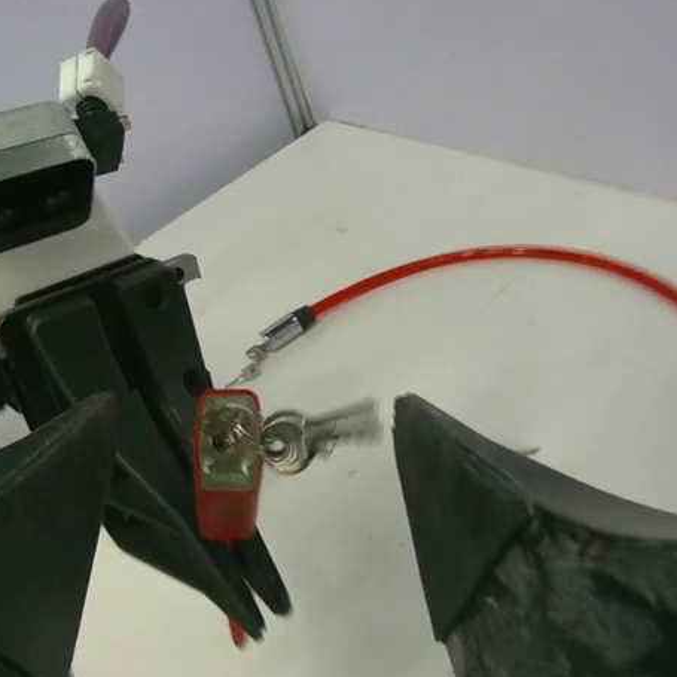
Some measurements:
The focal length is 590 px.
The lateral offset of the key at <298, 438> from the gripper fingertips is 1 cm to the right.
